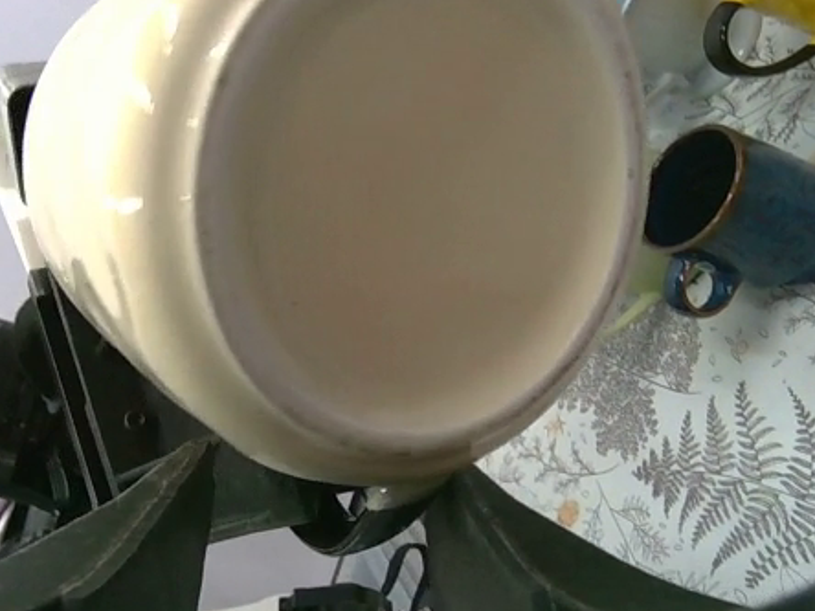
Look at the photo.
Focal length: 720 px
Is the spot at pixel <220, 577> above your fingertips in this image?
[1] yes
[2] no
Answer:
2
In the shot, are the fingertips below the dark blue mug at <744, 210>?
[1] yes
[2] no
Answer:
1
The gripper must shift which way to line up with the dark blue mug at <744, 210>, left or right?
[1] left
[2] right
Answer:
2
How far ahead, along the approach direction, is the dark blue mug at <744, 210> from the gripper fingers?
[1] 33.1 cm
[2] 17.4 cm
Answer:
2
